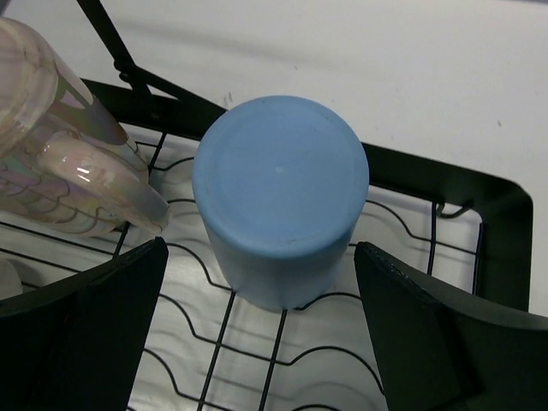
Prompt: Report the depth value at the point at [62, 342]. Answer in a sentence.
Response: In this image, the depth of the point at [62, 342] is roughly 78 mm.

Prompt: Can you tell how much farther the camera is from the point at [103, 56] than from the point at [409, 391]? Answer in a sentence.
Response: Relative to the point at [409, 391], the point at [103, 56] is further back by 233 mm.

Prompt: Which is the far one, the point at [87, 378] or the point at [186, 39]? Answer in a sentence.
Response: Out of the point at [87, 378] and the point at [186, 39], the one further from the camera is the point at [186, 39].

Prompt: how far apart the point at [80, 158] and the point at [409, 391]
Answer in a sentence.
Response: In the real scene, the point at [80, 158] and the point at [409, 391] are separated by 157 mm, point to point.

